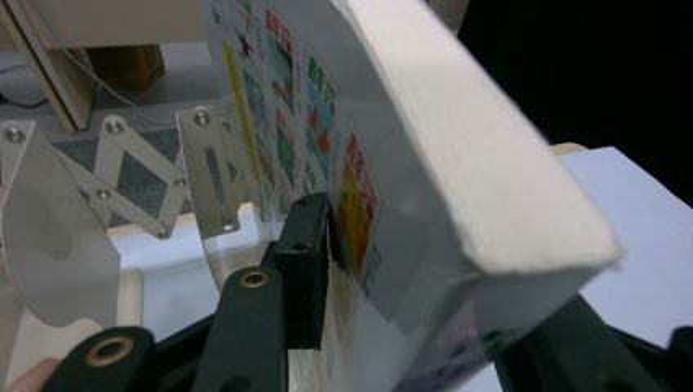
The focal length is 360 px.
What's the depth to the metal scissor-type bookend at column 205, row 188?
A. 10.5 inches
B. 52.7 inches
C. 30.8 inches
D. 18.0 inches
A. 10.5 inches

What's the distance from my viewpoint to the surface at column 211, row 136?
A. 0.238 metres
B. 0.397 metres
A. 0.238 metres

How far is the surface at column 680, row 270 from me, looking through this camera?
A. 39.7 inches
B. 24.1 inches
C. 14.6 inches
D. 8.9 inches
C. 14.6 inches

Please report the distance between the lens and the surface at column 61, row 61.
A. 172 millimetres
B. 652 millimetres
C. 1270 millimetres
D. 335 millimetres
C. 1270 millimetres

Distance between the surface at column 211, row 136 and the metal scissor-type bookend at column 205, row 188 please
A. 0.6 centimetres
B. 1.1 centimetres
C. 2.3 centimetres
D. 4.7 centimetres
D. 4.7 centimetres

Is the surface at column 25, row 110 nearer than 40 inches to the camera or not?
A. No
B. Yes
A. No

